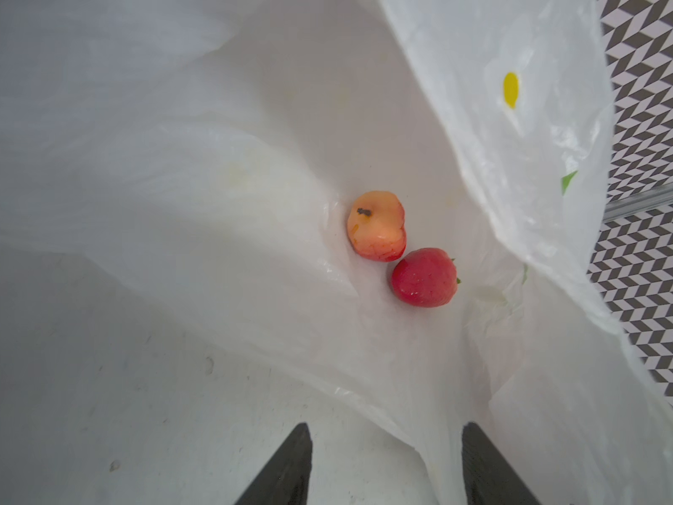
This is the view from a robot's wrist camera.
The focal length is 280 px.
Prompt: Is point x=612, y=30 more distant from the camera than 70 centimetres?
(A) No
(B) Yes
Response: (A)

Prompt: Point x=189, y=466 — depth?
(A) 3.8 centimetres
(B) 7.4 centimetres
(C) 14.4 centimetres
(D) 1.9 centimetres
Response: (C)

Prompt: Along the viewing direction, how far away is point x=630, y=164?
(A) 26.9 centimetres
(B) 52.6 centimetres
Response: (B)

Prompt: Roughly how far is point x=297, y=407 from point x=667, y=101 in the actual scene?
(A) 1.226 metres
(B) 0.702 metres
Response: (B)

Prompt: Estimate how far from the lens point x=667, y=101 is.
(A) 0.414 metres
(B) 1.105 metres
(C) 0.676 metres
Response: (A)

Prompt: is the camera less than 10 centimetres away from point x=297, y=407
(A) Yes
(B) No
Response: (B)

